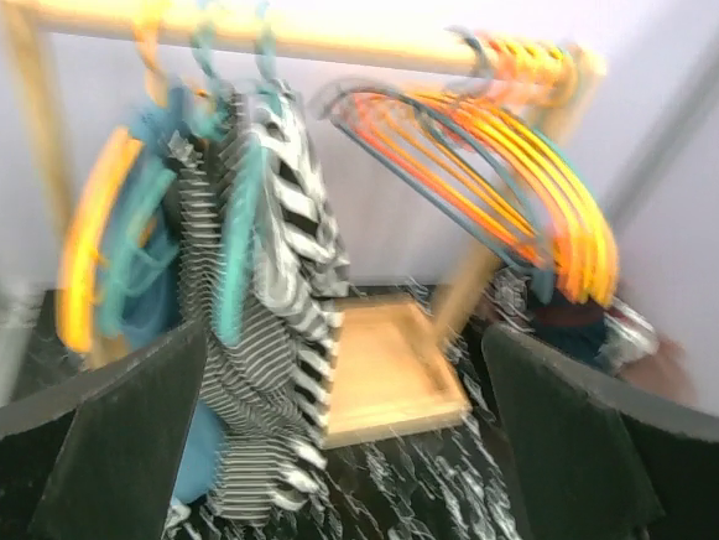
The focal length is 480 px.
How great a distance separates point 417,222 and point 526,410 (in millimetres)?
838

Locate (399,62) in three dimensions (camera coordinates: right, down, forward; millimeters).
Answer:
(37, -193, 447)

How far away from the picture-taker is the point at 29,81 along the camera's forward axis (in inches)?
14.16

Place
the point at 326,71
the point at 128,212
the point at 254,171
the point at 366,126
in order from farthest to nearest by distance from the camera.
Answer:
1. the point at 326,71
2. the point at 366,126
3. the point at 254,171
4. the point at 128,212

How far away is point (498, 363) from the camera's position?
0.14 m

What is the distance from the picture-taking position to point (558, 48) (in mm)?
489

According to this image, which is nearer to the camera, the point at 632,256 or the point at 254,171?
the point at 254,171

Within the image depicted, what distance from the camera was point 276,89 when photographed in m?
0.48

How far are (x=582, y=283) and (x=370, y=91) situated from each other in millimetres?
321

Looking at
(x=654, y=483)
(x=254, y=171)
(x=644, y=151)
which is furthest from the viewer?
(x=644, y=151)

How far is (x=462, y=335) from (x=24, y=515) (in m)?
0.96

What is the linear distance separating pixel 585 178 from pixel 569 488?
1000mm

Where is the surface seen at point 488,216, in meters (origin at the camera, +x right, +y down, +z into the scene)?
(0.141, -0.059, 0.530)

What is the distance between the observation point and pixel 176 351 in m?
0.12

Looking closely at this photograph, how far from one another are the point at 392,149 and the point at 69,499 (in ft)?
1.88

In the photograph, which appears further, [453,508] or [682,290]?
[682,290]

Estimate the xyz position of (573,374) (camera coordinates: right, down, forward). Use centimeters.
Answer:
(4.5, 2.2, 10.1)

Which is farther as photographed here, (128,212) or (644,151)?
(644,151)

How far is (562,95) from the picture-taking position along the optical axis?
51.1 centimetres

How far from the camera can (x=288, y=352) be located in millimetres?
521

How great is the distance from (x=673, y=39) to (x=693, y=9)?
0.04 metres

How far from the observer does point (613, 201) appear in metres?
1.04

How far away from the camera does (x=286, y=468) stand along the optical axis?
63.2cm
